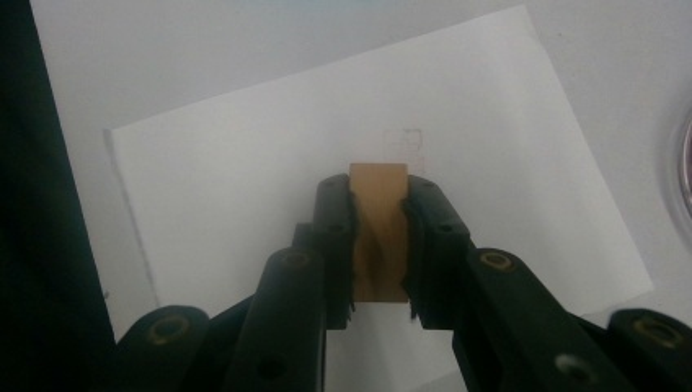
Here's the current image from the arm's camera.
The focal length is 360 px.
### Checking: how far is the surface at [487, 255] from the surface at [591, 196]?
It's about 7.1 centimeters.

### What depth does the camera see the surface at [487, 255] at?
Estimated at 7.3 centimeters.

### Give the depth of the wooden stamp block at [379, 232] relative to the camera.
9.0 centimeters.

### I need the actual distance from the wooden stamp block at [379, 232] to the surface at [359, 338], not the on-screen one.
Close to 3.8 centimeters.

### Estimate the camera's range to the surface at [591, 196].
I'd say 11.8 centimeters.

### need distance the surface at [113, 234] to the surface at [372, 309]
I get 8.1 centimeters.

